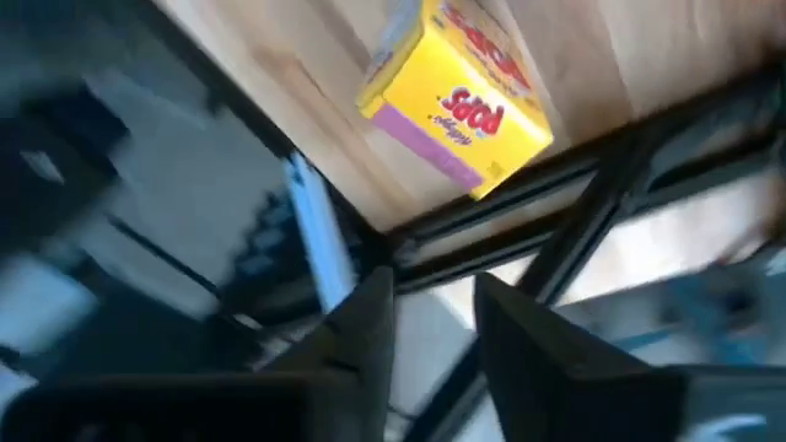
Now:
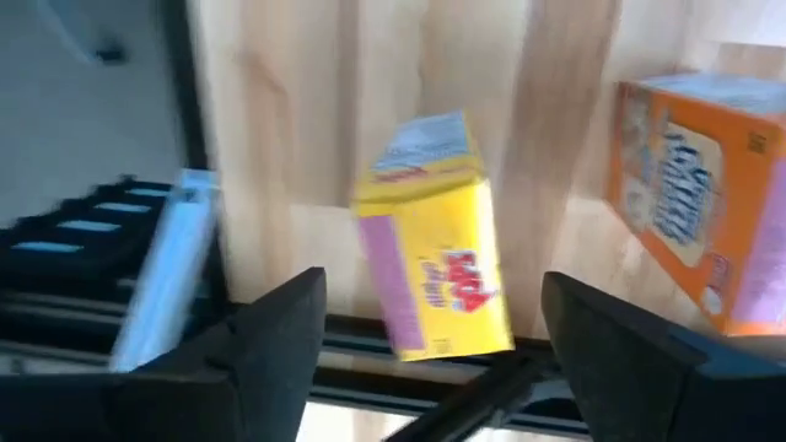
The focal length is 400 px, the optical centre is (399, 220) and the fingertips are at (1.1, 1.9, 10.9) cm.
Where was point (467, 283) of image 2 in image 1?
[474, 113]
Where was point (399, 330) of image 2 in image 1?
[456, 177]
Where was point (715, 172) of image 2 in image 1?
out of view
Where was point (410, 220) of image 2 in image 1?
[401, 95]
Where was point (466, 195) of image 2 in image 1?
[425, 47]
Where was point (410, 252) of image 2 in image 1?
[420, 118]
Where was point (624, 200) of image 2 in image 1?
out of view
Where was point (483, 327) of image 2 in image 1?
[514, 138]
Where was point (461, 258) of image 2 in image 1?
[455, 97]
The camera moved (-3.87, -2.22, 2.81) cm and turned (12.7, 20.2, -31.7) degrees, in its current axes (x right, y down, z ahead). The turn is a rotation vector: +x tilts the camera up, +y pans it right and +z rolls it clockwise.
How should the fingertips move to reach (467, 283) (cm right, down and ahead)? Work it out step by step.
In image 1: (474, 113)
Lens distortion: small
Without the rotation = (474, 113) rotated by (-12.7, -20.2, 31.7) degrees = (357, 217)
Shift in x = 357 - 467 = -110 px
Pixels from centre = 357 - 399 = -42 px
Depth = (focal length · move right - pixels from centre · move ahead) / shift = (400 · (-3.87) - (-42) · 2.81) / (-110) = (-1548 - (-118.02)) / (-110) = -1429.98 / (-110) = 13.0 cm
Right of the camera = (x - centre x) · depth / focal length = (467 - 399) · 13.0 / 400 = 2.2 cm
Down from the camera = (y - centre y) · depth / focal length = (283 - 220) · 13.0 / 400 = 2.0 cm
From the fingertips = (right, down, depth) - fingertips = (2.2, 2.0, 13.0) - (1.1, 1.9, 10.9) = (1.1, 0.1, 2.1) cm
Between the fingers? no
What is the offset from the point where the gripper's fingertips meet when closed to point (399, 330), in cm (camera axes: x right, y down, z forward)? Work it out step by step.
In image 1: (456, 177)
Lens distortion: small
Without the rotation = (456, 177) rotated by (-12.7, -20.2, 31.7) degrees = (310, 260)
Shift in x = 310 - 399 = -89 px
Pixels from centre = 310 - 399 = -89 px
Depth = (focal length · move right - pixels from centre · move ahead) / shift = (400 · (-3.87) - (-89) · 2.81) / (-89) = (-1548 - (-250.09)) / (-89) = -1297.91 / (-89) = 14.6 cm
Right of the camera = (x - centre x) · depth / focal length = (399 - 399) · 14.6 / 400 = 0.0 cm
Down from the camera = (y - centre y) · depth / focal length = (330 - 220) · 14.6 / 400 = 4.0 cm
From the fingertips = (right, down, depth) - fingertips = (0.0, 4.0, 14.6) - (1.1, 1.9, 10.9) = (-1.1, 2.1, 3.7) cm
Between the fingers? no
